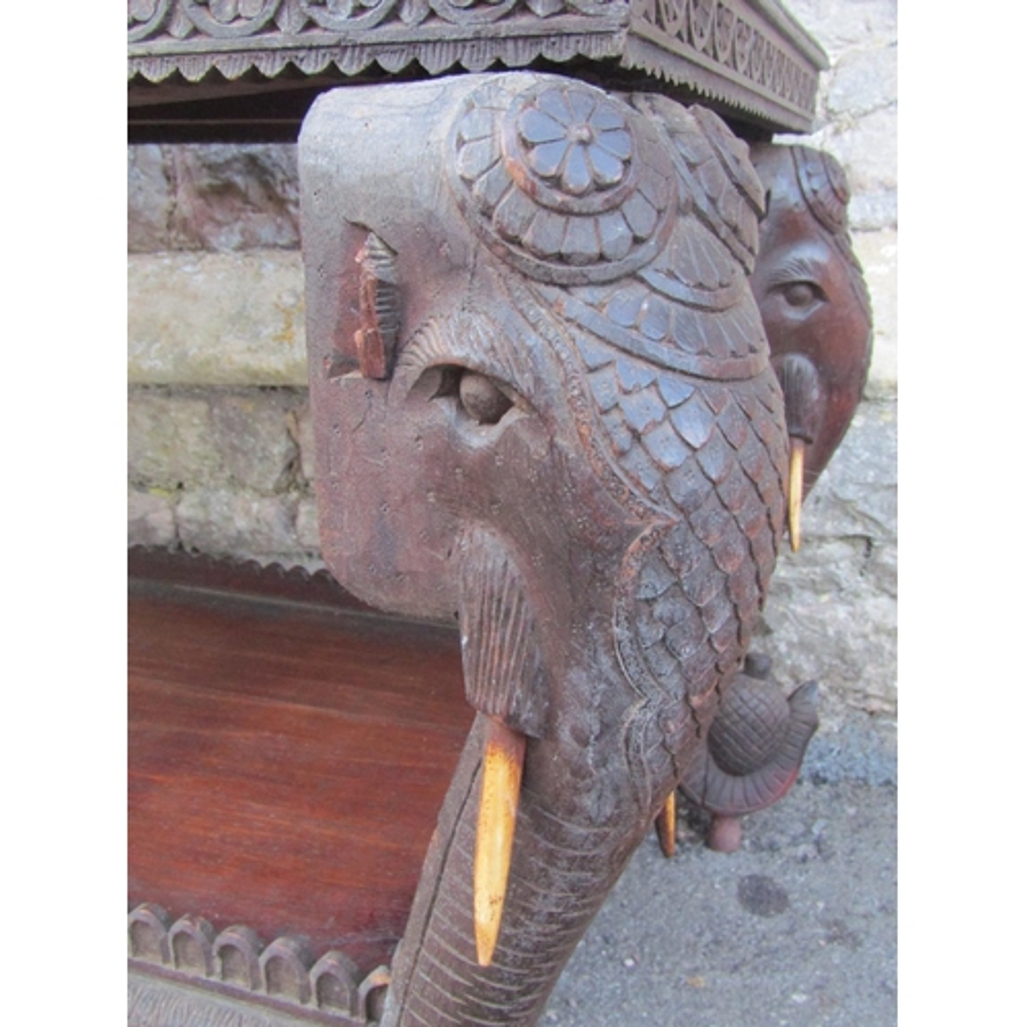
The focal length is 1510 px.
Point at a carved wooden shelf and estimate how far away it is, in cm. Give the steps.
Location: (282, 761)
Opposite edges: (253, 567), (315, 1003)
Span in the image = √((315 − 253)² + (1003 − 567)²) = 440 px
Physical span ≈ 25.8 cm
Distance from the camera = focal length × physical span ÷ span in the image = 1510 × 25.8 ÷ 440 = 88.5 cm
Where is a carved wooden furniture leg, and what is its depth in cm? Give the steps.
Location: (547, 461)
Opposite edges: (530, 74), (539, 1011)
Span in the image = √((539 − 530)² + (1011 − 74)²) = 937 px
Physical span ≈ 35.4 cm
Distance from the camera = focal length × physical span ÷ span in the image = 1510 × 35.4 ÷ 937 = 57.0 cm
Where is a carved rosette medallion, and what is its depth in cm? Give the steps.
Location: (561, 181)
Opposite edges: (457, 122), (666, 239)
Span in the image = √((666 − 457)² + (239 − 122)²) = 240 px
Physical span ≈ 8.7 cm
Distance from the camera = focal length × physical span ÷ span in the image = 1510 × 8.7 ÷ 240 = 54.7 cm
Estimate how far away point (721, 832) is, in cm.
95.6
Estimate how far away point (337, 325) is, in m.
0.593
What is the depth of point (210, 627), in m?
1.071
